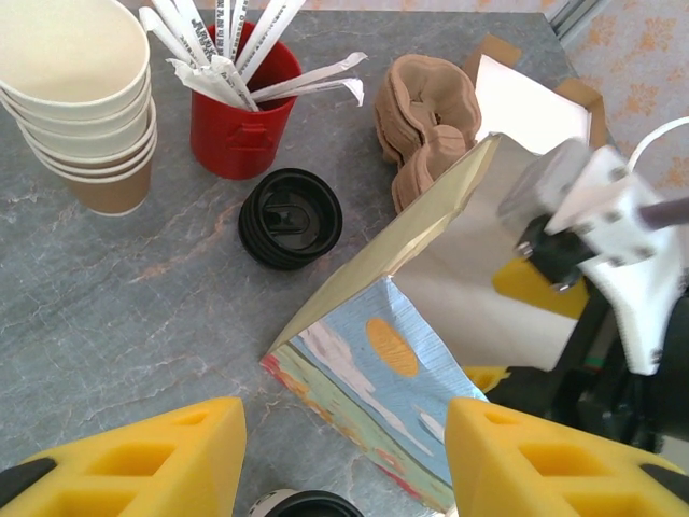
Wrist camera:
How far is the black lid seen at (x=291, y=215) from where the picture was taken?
15.9 inches

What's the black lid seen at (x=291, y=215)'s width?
3.9 inches

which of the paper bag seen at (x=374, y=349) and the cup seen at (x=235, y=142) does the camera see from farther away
the cup

